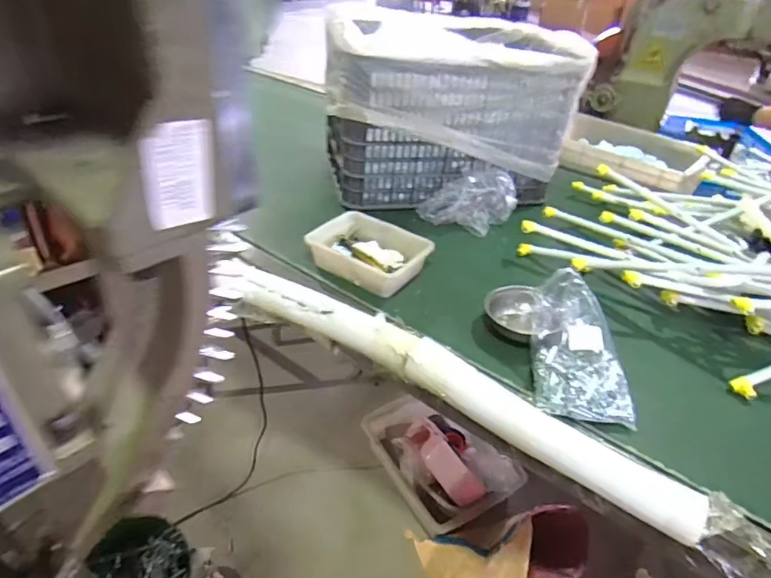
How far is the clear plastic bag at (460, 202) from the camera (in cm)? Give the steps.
Edges: (432, 223), (506, 172)
Real size ≈ 24.0 cm
Size in the image = √((506 − 432)² + (223 − 172)²) = 90 px
Focal length ≈ 500 px
Depth = focal length × real size / size in the image = 500 × 24.0 / 90 = 133.3 cm
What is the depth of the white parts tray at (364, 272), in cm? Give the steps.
Edges: (316, 227), (417, 274)
Real size ≈ 24.7 cm
Size in the image = √((417 − 316)² + (274 − 227)²) = 111 px
Depth = focal length × real size / size in the image = 500 × 24.7 / 111 = 111.3 cm
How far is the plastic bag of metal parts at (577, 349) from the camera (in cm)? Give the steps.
Edges: (564, 267), (606, 424)
Real size ≈ 28.2 cm
Size in the image = √((606 − 564)² + (424 − 267)²) = 163 px
Depth = focal length × real size / size in the image = 500 × 28.2 / 163 = 86.5 cm
